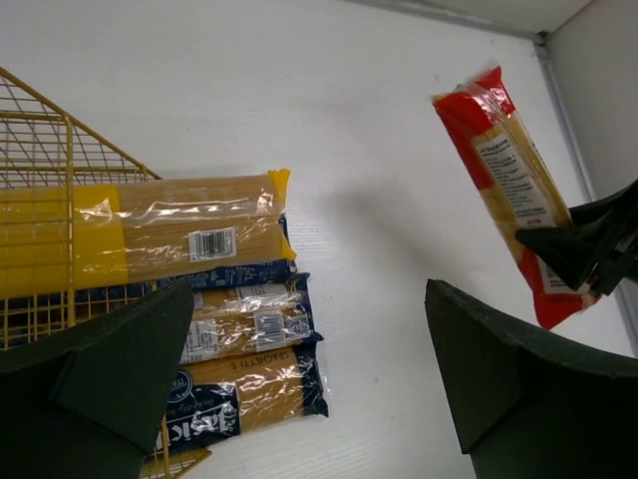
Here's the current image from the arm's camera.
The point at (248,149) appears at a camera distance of 18.1 in.
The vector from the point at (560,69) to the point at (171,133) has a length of 29.6 in.
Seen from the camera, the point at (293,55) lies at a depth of 20.5 in.
